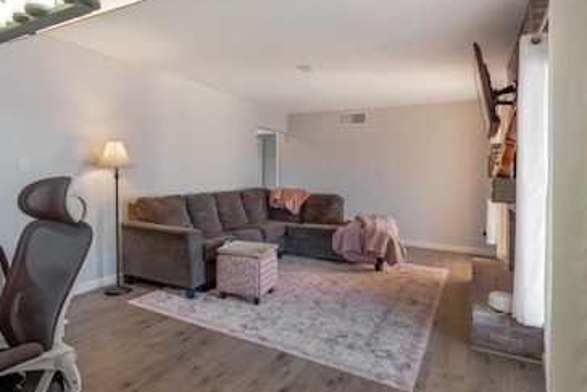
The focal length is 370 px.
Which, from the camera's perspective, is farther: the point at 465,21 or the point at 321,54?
the point at 321,54

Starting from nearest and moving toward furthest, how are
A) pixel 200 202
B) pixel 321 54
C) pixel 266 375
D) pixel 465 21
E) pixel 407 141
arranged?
pixel 266 375 < pixel 465 21 < pixel 321 54 < pixel 200 202 < pixel 407 141

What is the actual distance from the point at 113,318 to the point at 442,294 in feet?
9.97

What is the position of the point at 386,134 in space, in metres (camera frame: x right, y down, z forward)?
(1.53, -1.07, 6.25)

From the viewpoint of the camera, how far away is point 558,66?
1341 mm

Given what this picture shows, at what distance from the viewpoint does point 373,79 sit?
4514 mm

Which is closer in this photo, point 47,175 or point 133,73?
point 47,175

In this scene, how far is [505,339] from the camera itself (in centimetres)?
260

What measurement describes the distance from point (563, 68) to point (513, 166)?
65.1 inches

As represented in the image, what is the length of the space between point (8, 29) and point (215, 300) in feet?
8.69

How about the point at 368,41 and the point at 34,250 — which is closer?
the point at 34,250

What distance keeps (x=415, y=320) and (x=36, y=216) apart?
2.78 meters

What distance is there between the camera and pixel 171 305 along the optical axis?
129 inches

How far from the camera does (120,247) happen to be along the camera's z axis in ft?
12.5

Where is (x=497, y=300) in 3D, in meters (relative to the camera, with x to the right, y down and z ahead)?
(1.38, 0.70, 2.70)

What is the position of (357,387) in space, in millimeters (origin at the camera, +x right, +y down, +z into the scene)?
(341, 1058, 2187)

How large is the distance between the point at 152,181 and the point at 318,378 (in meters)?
2.94

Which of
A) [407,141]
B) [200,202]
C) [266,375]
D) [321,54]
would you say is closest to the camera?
[266,375]

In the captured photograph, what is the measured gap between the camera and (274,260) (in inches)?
145

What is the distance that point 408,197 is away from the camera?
6169 mm

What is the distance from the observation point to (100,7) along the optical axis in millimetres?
1312

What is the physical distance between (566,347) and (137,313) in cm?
284

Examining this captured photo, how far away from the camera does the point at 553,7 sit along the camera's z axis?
135cm
